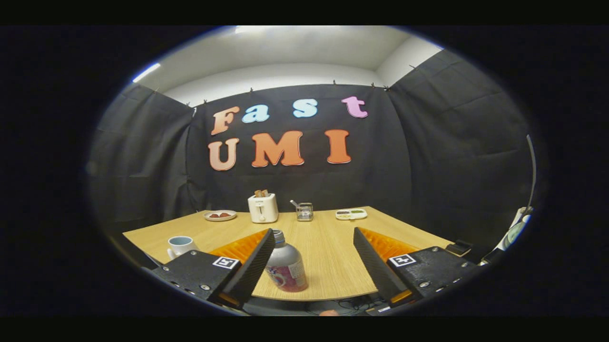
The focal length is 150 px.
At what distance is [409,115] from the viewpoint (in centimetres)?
89.4

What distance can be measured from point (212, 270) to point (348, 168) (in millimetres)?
988

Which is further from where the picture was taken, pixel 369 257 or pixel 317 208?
pixel 317 208

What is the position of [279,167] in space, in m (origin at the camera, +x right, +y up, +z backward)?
(-0.194, 0.047, -1.015)

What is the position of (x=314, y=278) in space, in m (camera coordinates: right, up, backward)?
(0.012, -0.281, -0.273)

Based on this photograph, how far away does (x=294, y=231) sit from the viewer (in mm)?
630

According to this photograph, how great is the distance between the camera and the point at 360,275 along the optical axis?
0.847 feet

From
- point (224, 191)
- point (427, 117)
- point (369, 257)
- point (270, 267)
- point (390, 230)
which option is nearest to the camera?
point (369, 257)

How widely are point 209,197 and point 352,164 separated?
1.158 metres

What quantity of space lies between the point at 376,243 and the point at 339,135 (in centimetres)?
98.2

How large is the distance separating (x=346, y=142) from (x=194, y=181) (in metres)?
1.259

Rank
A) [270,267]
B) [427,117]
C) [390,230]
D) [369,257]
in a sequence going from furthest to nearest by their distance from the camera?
[427,117], [390,230], [270,267], [369,257]

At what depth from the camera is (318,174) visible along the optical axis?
3.267ft

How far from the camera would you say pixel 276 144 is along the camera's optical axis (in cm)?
102.6

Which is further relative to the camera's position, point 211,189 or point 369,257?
point 211,189

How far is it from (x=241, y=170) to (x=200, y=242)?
69.5cm

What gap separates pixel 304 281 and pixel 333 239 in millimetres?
318

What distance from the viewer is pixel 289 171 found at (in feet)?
3.311

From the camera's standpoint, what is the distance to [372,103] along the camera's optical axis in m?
1.021

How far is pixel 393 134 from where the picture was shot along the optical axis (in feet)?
3.196

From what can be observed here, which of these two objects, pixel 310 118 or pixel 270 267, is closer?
pixel 270 267

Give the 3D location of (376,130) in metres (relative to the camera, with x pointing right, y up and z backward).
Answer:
(0.489, 0.355, -0.993)

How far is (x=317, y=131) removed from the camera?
1.014 m
